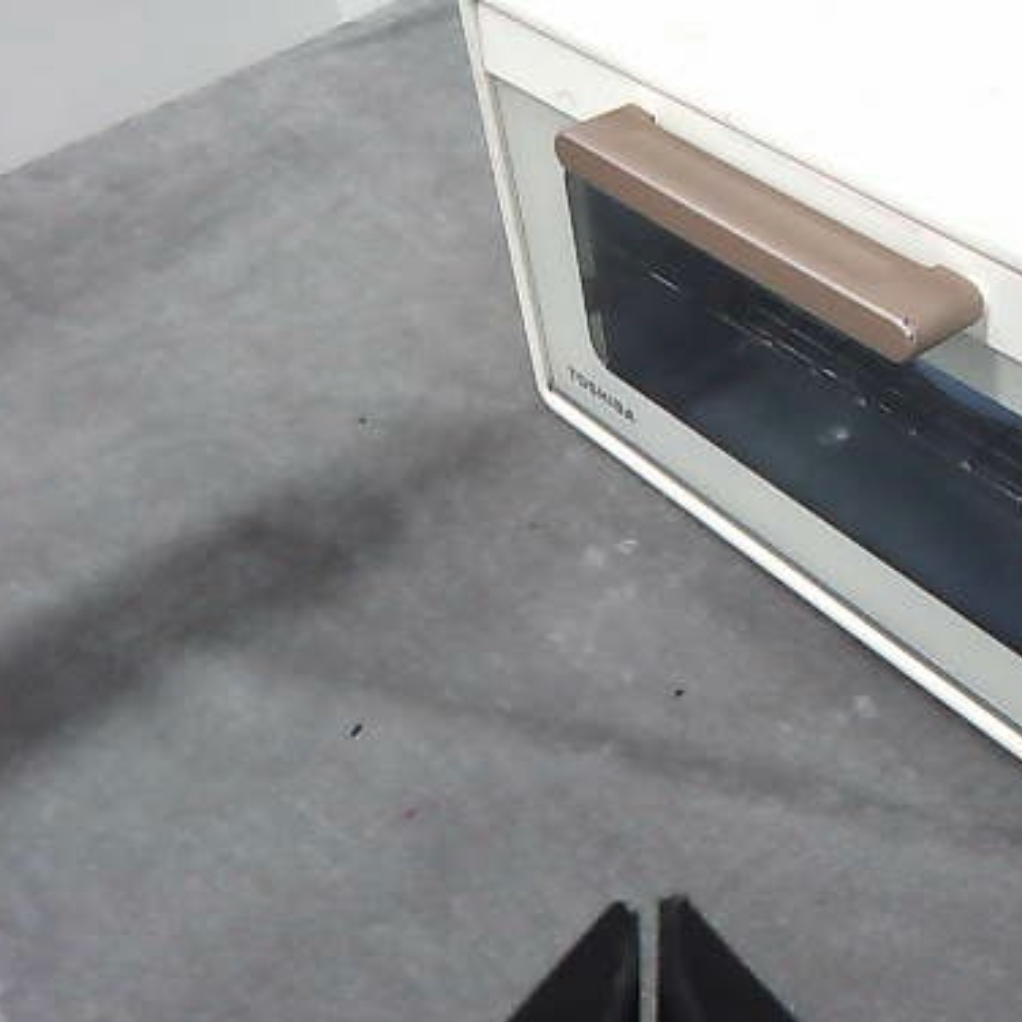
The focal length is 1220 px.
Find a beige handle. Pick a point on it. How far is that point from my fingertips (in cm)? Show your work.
Where the fingertips would meet: pixel (651, 942), depth ≈ 12.3 cm
Beige handle: pixel (762, 229), depth ≈ 32.3 cm
Ahead = object depth - fingertip depth = 32.3 - 12.3 = 20.0 cm
Right of the fingertips ≈ 3.1 cm
Down from the fingertips ≈ -14.0 cm
Distance = sqrt(ahead^2 + right^2 + down^2) = sqrt(20.0^2 + 3.1^2 + (-14.0)^2) = 24.6 cm
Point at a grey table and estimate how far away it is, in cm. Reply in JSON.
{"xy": [243, 683], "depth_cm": 48.4}
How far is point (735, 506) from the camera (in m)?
0.479
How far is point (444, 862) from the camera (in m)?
0.428
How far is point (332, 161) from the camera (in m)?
0.717
